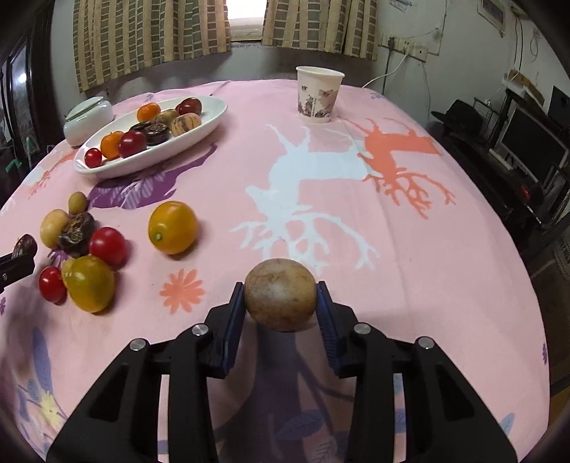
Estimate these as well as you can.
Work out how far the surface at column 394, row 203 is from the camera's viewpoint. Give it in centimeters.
18.2 centimeters
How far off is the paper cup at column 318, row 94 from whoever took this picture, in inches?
10.4 inches
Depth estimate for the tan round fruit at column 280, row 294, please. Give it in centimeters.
10.2 centimeters
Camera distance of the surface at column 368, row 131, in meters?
0.282 meters
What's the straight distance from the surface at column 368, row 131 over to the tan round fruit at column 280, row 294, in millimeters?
284 millimeters
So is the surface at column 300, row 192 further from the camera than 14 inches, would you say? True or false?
False
